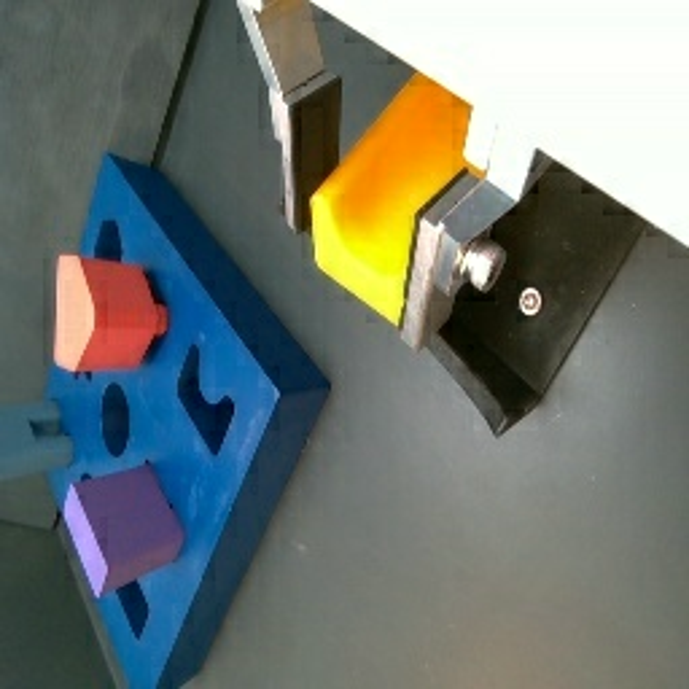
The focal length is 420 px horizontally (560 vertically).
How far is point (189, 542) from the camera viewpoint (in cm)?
27.3

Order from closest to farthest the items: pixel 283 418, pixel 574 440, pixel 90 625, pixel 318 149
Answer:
1. pixel 318 149
2. pixel 574 440
3. pixel 283 418
4. pixel 90 625

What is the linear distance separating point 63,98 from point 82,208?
6.7 cm

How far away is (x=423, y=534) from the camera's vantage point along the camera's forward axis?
23.5cm

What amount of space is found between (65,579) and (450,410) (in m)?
0.459

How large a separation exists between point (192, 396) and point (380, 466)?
13.2 cm

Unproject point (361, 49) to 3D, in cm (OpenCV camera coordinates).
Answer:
(1.6, -13.7, 25.6)

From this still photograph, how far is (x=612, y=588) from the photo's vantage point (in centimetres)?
18.5

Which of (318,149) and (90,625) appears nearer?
(318,149)

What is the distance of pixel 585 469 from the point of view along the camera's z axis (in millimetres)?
191

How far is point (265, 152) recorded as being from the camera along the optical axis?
0.302 metres

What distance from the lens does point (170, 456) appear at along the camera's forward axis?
0.284m

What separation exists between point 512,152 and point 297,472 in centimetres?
22.5

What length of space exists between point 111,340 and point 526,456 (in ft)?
0.785

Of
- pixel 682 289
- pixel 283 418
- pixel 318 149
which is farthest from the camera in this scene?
pixel 283 418

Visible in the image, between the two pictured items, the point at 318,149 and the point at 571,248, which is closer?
the point at 318,149

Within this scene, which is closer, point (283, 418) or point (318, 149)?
point (318, 149)

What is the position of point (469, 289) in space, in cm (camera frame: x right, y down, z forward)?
(6.8, -2.2, 21.4)

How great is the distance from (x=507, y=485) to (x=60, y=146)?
1.279 ft

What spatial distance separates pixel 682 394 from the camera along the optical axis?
0.172 metres

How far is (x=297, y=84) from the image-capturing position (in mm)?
129

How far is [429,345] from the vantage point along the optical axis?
173mm

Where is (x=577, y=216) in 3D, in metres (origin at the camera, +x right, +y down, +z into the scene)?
(0.108, -0.044, 0.187)
